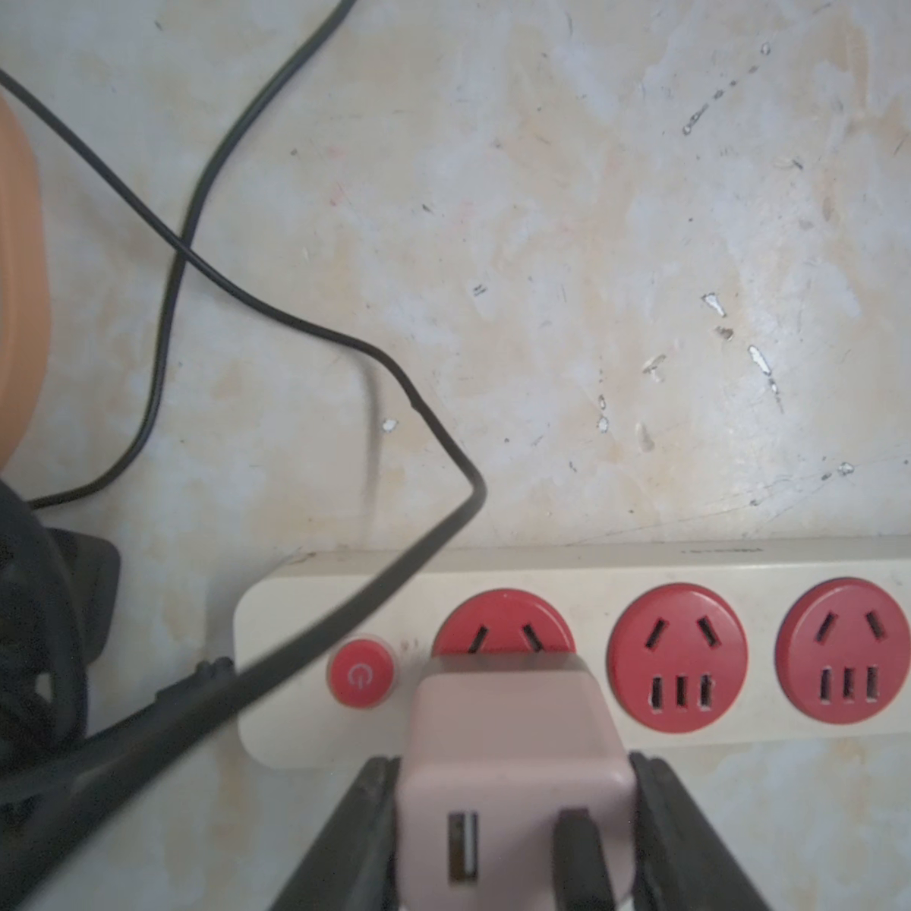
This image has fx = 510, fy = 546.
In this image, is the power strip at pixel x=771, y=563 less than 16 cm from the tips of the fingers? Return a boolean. True
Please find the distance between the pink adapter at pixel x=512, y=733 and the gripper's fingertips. My estimate: 1 cm.
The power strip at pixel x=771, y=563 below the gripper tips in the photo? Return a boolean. False.
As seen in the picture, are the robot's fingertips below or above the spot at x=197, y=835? In the picture, the robot's fingertips are above the spot at x=197, y=835.
